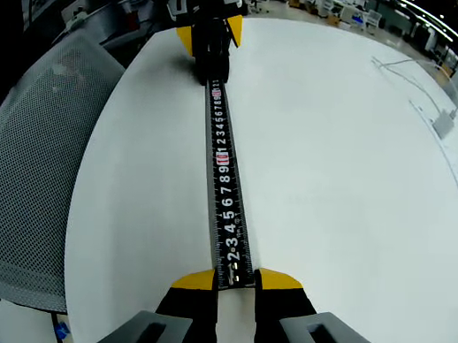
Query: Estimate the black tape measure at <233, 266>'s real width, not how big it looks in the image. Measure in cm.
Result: 2.5 centimetres.
